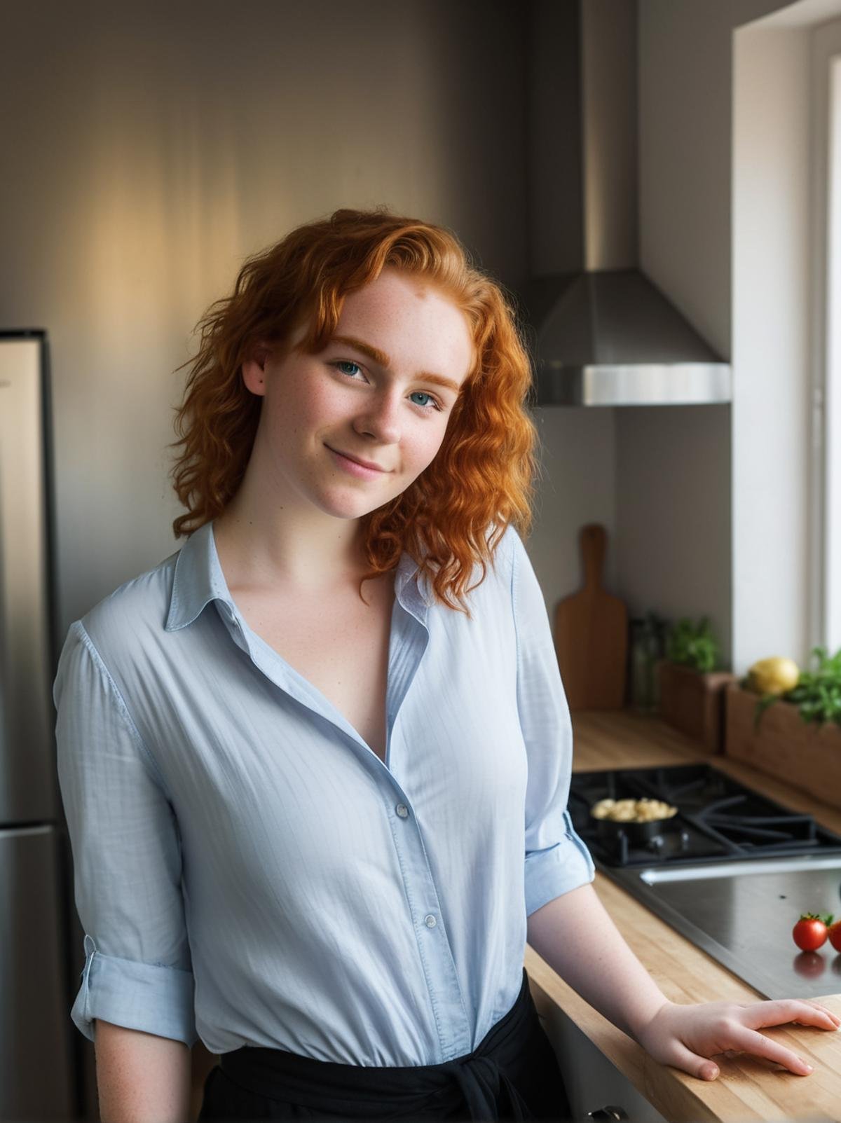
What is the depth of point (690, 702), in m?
2.43
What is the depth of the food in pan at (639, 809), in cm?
195.3
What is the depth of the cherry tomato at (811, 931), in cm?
145.5
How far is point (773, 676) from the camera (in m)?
2.27
